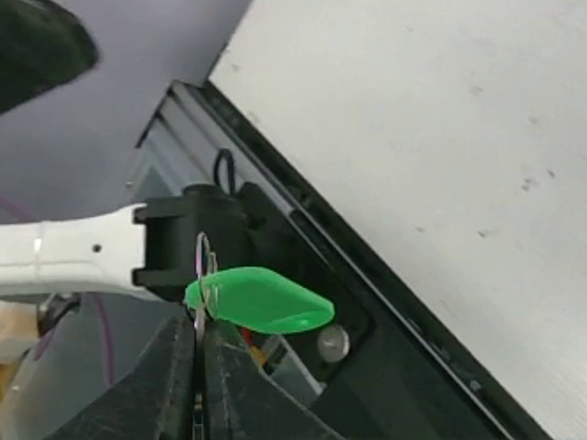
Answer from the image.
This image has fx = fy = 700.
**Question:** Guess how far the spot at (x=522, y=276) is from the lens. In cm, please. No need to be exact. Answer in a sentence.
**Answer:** The spot at (x=522, y=276) has a depth from the camera of 47 centimetres.

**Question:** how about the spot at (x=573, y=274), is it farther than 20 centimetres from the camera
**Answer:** Yes.

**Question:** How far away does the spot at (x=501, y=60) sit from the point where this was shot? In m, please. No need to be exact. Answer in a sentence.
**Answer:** The depth of the spot at (x=501, y=60) is 0.51 metres.

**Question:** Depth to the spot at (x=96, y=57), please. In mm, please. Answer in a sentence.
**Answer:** The depth of the spot at (x=96, y=57) is 168 millimetres.

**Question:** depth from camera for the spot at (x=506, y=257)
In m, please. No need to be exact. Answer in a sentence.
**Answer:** In camera coordinates, the spot at (x=506, y=257) has a depth of 0.48 metres.

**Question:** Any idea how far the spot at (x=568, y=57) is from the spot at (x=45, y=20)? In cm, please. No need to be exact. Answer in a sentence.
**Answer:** The 3D distance between the spot at (x=568, y=57) and the spot at (x=45, y=20) comes to 40 centimetres.

